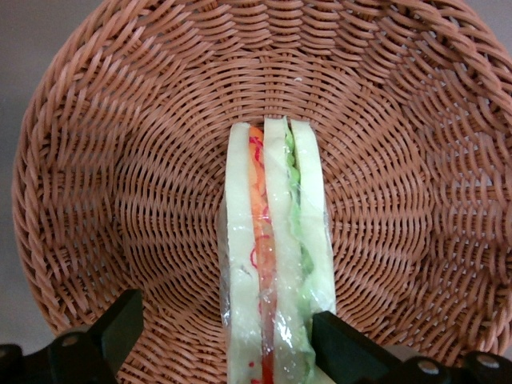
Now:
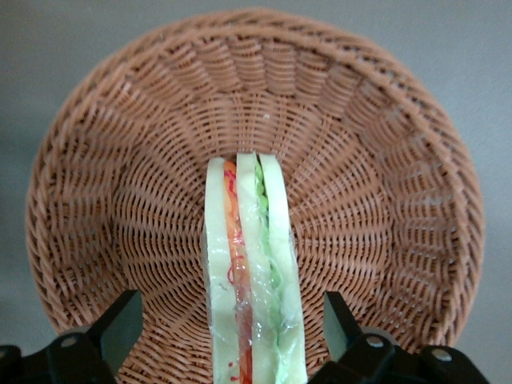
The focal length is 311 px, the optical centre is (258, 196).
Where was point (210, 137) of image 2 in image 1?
[231, 100]
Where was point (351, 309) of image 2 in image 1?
[381, 303]
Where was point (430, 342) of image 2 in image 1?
[481, 345]
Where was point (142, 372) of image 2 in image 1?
[143, 368]
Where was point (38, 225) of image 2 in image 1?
[27, 194]
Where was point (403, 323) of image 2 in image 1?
[443, 321]
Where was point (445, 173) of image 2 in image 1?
[511, 146]
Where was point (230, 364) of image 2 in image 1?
[251, 364]
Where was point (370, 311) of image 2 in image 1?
[402, 307]
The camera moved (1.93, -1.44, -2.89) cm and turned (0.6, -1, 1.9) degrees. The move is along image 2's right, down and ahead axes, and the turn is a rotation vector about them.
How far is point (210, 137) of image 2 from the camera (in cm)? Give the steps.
Same point in image 1: (231, 100)
Lens distortion: small
With the camera's turn undone = (231, 100) rotated by (-0.6, 1, -1.9) degrees = (233, 105)
Parallax in y = 105 - 137 = -32 px
Pixels from centre = 105 - 196 = -91 px
Depth = (focal length * move down - pixels from centre * move ahead) / parallax = (311 * (-1.44) - (-91) * (-2.89)) / (-32) = (-447.84 - 262.99) / (-32) = -710.83 / (-32) = 22.2 cm
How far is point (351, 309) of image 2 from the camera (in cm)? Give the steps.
Same point in image 1: (381, 303)
Lens distortion: small
With the camera's turn undone = (381, 303) rotated by (-0.6, 1, -1.9) degrees = (391, 303)
Parallax in x = 391 - 351 = 40 px
Pixels from centre = 391 - 258 = 133 px
Depth = (focal length * move right - pixels from centre * move ahead) / parallax = (311 * 1.93 - 133 * (-2.89)) / 40 = (600.23 - (-384.37)) / 40 = 984.6 / 40 = 24.6 cm
